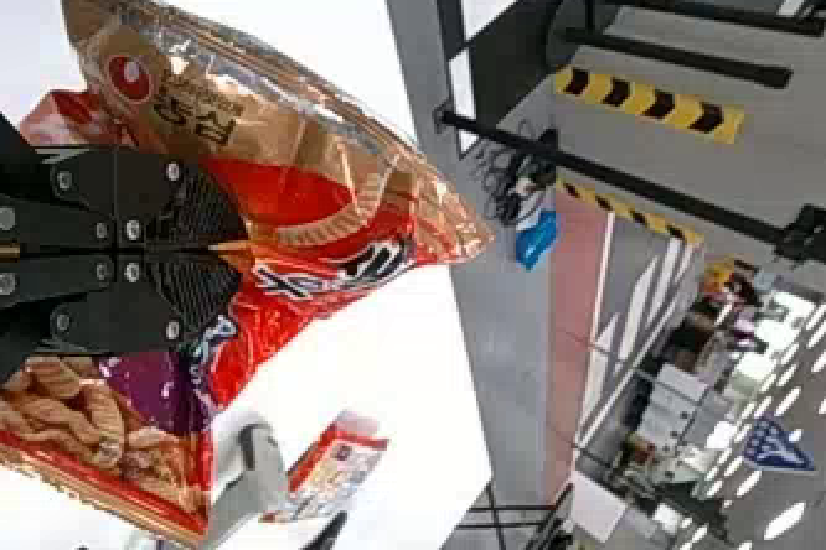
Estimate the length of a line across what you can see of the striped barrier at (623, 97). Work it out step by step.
Physical size ≈ 76.2 cm
Endpoints: (557, 81), (738, 127)
Size in pixels = √((738 − 557)² + (127 − 81)²) = 187 px
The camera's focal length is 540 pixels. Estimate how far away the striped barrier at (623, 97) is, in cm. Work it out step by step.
Depth = focal length × physical size / size in pixels = 540 × 76.2 / 187 = 220.0 cm
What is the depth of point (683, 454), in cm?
939.6
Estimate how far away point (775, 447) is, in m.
4.30
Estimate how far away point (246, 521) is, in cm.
58.5
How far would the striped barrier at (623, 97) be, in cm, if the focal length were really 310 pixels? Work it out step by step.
Depth = focal length × physical size / size in pixels = 310 × 76.2 / 187 = 126.3 cm
